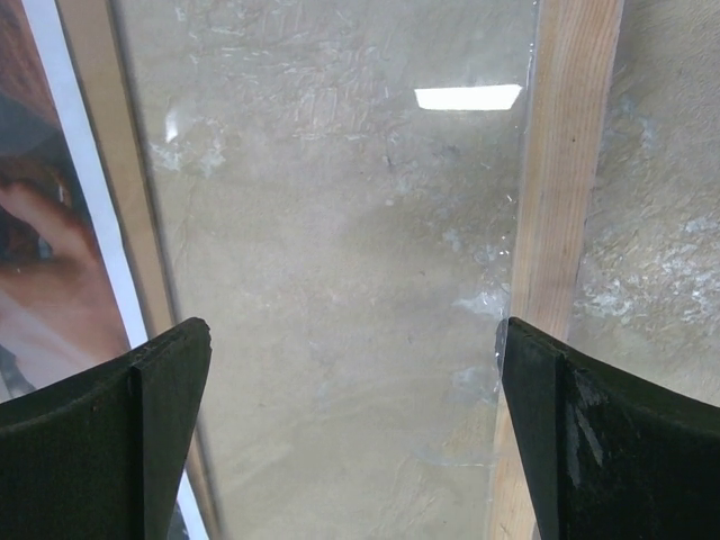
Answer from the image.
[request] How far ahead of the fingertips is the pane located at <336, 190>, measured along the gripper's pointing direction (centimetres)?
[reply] 6.6 cm
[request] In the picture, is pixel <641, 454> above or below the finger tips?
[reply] below
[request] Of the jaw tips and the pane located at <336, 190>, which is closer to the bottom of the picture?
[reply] the jaw tips
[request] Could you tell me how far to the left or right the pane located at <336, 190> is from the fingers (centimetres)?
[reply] 0.7 cm left
